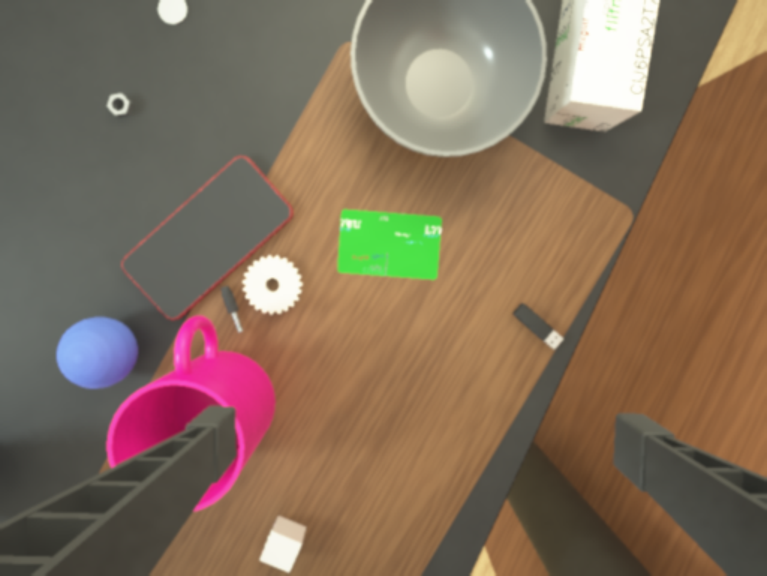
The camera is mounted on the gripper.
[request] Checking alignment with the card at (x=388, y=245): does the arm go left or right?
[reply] left
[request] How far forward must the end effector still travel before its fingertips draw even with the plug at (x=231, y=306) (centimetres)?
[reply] approx. 29.0 centimetres
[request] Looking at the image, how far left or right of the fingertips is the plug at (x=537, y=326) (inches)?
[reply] 4.6 inches to the right
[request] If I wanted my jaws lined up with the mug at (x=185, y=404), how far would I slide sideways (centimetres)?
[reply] 18.5 centimetres to the left
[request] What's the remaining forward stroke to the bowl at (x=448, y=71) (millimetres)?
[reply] approx. 303 millimetres
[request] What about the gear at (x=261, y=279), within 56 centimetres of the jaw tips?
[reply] yes
